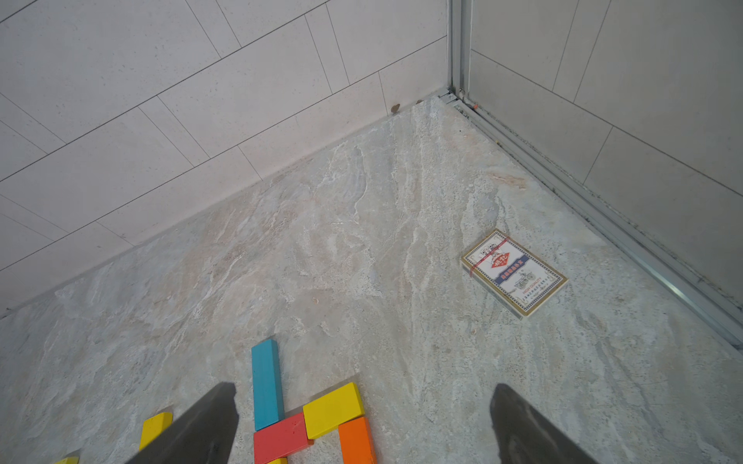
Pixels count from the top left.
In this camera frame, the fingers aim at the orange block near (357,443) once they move down.
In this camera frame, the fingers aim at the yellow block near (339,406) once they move down.
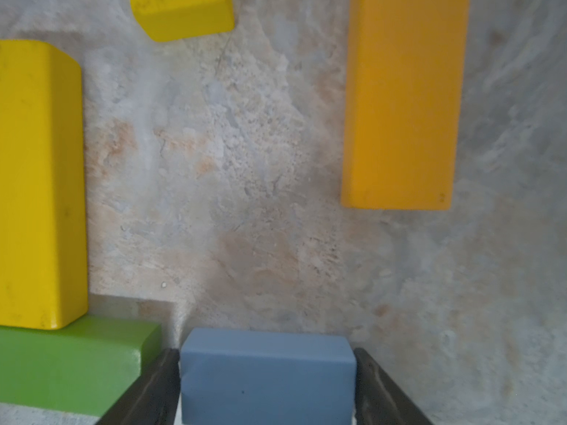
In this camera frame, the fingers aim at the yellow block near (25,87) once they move up.
